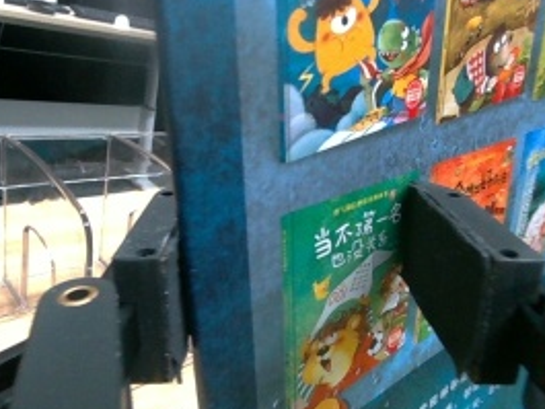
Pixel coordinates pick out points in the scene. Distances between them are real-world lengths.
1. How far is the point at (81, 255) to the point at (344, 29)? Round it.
~20 cm
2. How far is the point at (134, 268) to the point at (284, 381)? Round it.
~4 cm
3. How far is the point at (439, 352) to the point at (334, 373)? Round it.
~5 cm
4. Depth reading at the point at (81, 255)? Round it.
~24 cm
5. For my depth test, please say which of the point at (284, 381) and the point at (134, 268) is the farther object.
the point at (284, 381)
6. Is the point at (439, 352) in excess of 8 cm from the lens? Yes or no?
yes
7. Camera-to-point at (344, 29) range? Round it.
~8 cm
